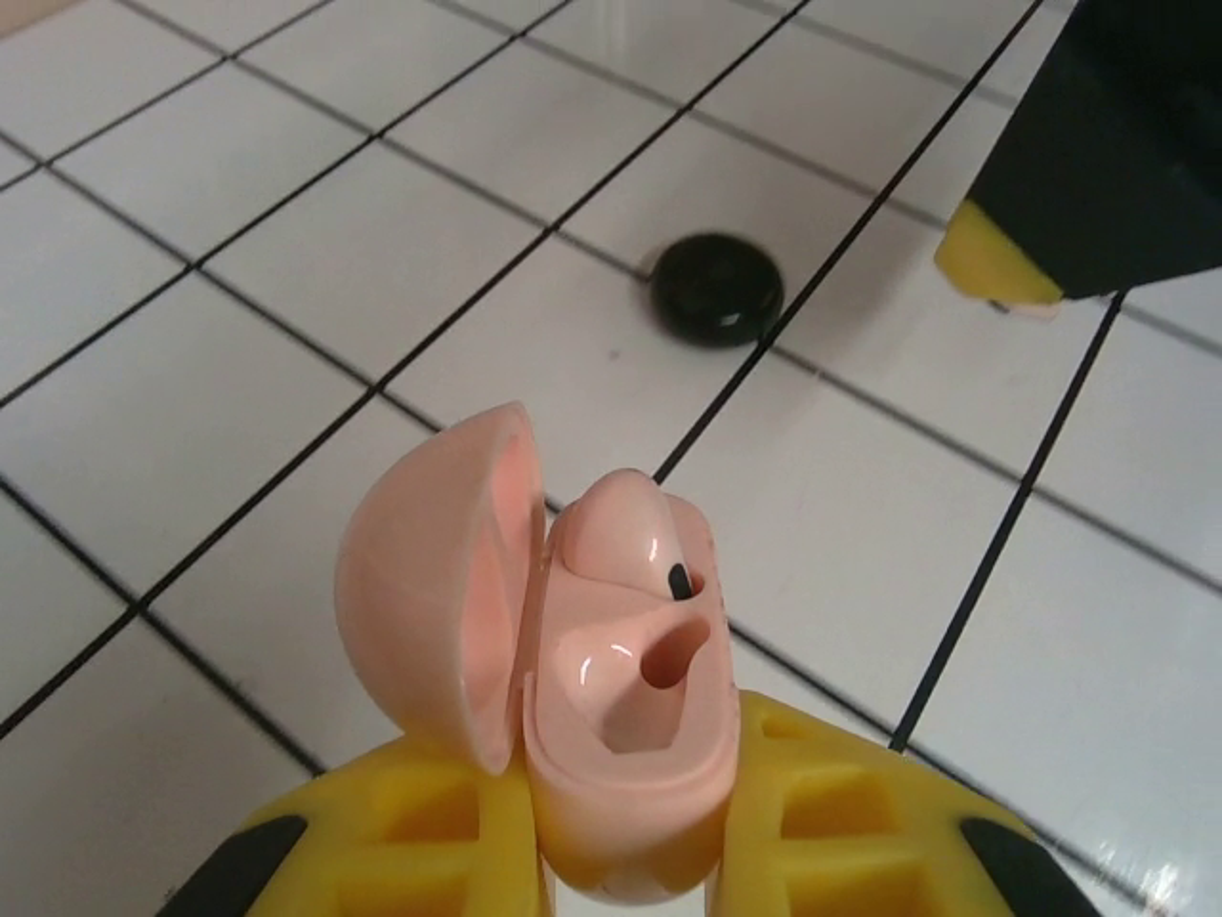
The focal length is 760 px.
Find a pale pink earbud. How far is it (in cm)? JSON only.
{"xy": [621, 539], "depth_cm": 8.3}
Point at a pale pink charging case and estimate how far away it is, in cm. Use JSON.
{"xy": [482, 644], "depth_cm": 7.0}
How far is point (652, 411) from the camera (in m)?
0.26
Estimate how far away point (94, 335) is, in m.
0.28
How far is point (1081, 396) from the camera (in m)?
0.27
